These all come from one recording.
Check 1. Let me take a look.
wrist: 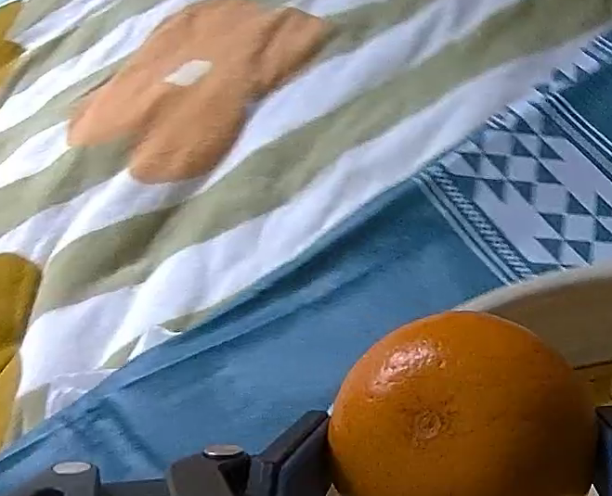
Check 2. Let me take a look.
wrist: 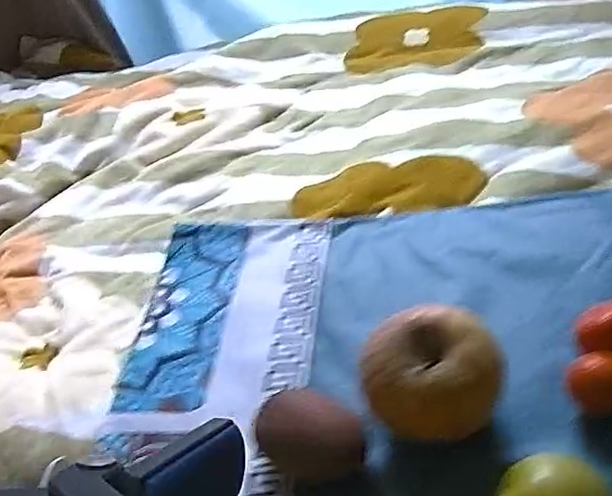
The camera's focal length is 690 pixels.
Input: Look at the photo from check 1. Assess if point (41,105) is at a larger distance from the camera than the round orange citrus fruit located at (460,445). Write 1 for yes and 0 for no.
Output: 1
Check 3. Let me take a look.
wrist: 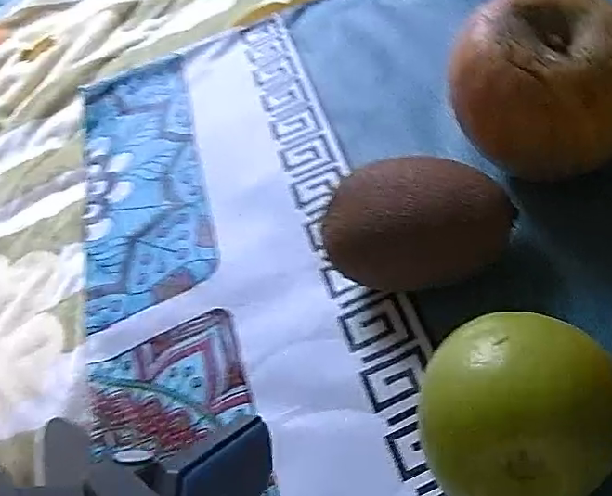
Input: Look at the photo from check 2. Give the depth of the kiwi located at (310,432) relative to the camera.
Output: 339 mm
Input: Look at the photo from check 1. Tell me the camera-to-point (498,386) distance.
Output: 118 mm
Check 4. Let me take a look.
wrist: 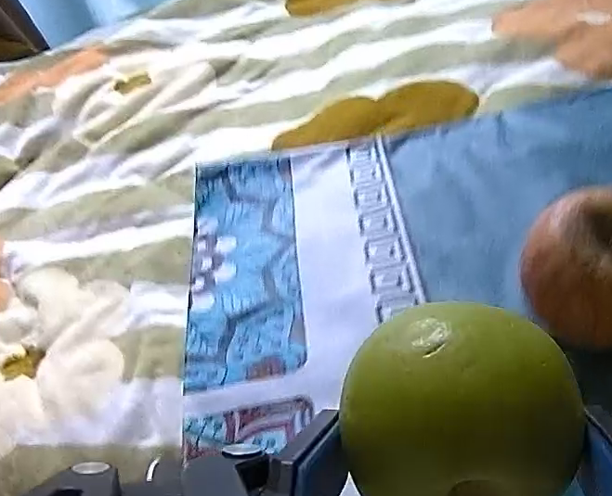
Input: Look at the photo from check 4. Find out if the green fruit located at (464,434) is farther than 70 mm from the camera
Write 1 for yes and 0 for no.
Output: 1
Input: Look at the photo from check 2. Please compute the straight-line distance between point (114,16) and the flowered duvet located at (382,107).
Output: 1008 mm
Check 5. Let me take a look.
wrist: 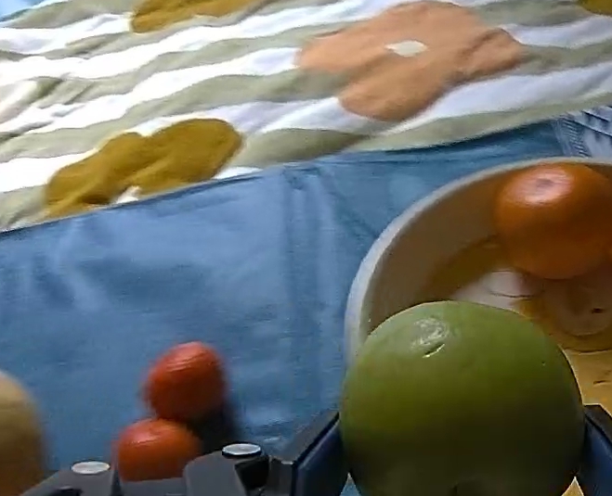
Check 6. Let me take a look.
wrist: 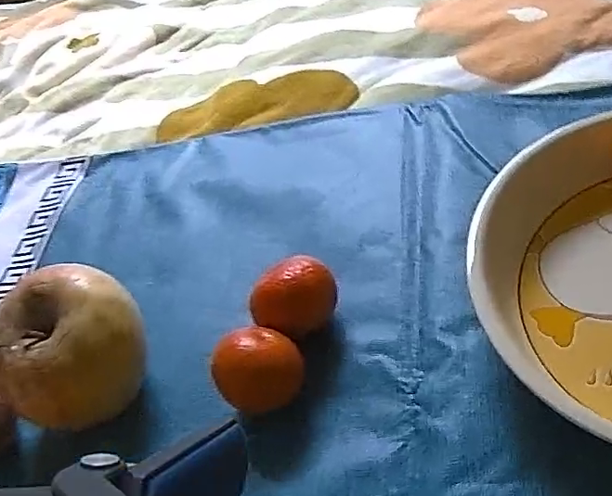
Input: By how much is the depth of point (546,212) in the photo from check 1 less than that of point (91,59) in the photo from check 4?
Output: 925 mm
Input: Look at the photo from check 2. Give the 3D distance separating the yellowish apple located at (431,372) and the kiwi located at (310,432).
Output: 69 mm
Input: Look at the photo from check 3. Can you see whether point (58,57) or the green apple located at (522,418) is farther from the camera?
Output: point (58,57)
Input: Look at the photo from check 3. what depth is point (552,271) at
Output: 221 mm
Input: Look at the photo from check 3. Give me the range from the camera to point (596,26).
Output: 208 mm
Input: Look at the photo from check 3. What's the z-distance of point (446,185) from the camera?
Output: 219 mm
